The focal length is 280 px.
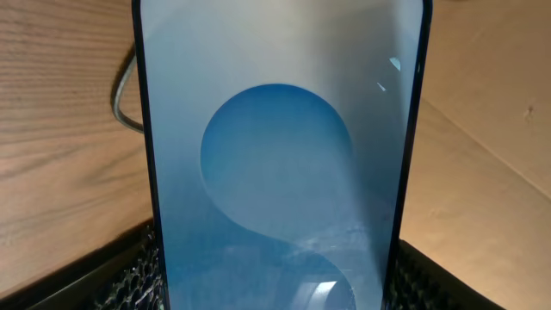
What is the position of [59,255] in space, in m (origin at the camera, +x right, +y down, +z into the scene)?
(-0.229, 0.105, 0.291)

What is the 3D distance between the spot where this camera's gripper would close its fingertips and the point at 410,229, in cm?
84.9

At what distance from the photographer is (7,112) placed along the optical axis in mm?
146

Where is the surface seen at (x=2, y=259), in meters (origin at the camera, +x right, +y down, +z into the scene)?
(-0.225, 0.085, 0.227)

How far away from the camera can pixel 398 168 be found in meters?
0.080

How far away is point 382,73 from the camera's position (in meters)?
0.073

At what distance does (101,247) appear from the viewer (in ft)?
1.154

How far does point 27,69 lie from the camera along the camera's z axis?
0.138 m

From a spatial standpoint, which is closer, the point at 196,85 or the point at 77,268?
the point at 196,85

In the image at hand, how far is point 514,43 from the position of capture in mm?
621

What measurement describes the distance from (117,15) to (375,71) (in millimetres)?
149

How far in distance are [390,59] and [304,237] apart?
55 mm

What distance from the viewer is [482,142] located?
69.3 centimetres

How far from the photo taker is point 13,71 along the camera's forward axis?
13.4 cm

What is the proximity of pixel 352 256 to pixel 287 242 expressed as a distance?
0.021 metres

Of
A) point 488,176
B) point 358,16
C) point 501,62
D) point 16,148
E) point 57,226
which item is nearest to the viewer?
point 358,16

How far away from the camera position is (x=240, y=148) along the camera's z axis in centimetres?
7.8

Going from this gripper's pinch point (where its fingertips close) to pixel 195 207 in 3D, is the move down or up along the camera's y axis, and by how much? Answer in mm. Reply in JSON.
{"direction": "up", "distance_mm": 18}

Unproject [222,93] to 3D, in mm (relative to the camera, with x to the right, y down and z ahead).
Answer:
(-15, -17, 75)

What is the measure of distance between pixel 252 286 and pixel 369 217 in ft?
0.137

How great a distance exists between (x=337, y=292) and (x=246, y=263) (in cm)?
3.0

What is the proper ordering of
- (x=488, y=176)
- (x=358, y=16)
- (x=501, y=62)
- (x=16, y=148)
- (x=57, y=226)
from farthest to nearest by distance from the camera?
1. (x=488, y=176)
2. (x=501, y=62)
3. (x=57, y=226)
4. (x=16, y=148)
5. (x=358, y=16)

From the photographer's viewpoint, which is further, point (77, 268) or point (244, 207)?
point (77, 268)

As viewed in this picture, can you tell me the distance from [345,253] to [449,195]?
0.809 meters

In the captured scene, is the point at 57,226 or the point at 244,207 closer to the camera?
the point at 244,207

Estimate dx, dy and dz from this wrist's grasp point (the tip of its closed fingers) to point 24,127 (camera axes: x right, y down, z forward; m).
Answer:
(-0.145, -0.050, 0.064)

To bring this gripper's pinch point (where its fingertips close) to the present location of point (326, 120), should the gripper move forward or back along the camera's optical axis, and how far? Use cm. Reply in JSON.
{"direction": "back", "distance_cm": 1.9}
